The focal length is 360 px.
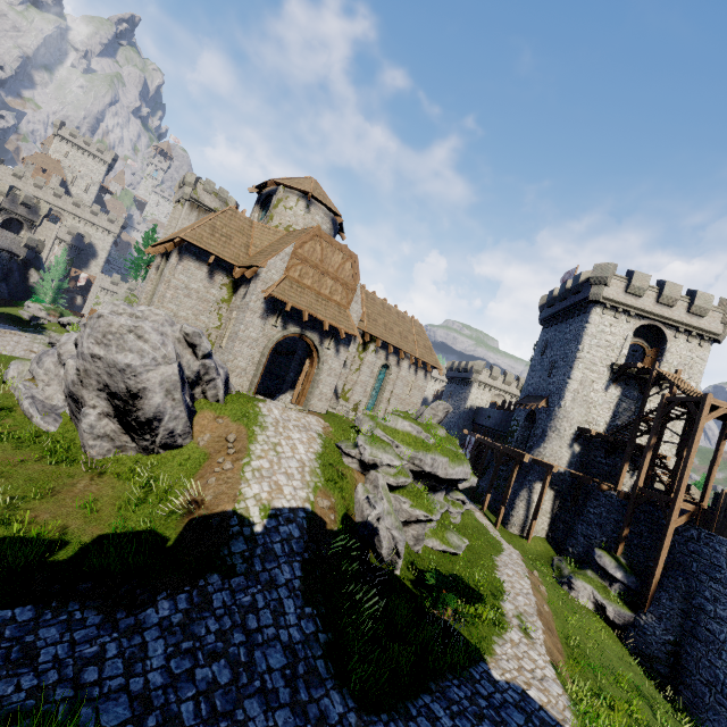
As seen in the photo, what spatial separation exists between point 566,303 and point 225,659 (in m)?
37.2

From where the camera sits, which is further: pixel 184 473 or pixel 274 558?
pixel 184 473

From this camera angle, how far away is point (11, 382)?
16.0 m

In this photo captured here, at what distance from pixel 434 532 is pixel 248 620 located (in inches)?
471

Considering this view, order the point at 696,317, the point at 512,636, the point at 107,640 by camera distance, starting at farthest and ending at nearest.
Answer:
the point at 696,317, the point at 512,636, the point at 107,640

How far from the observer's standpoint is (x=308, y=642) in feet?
26.2

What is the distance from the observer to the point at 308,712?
6.68 metres

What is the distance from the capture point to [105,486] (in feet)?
38.1

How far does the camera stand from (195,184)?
53.9 metres

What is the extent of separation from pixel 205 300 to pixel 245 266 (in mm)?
2847

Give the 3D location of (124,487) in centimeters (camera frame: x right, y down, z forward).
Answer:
(-770, 401, 1171)

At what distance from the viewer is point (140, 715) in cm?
556

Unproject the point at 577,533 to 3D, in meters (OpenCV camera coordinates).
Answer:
(14.91, 11.83, 25.31)

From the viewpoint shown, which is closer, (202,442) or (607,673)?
(202,442)

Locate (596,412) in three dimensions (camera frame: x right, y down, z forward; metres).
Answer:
(19.01, 4.03, 29.61)

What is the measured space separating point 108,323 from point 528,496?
29.1 metres

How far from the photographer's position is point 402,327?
29.0 meters

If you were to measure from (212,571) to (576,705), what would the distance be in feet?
34.1

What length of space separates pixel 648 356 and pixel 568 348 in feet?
20.3

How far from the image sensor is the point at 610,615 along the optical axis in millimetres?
19734

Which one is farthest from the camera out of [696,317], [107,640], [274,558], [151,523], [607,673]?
[696,317]

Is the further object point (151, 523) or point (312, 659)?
point (151, 523)

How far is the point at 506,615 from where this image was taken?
1365cm
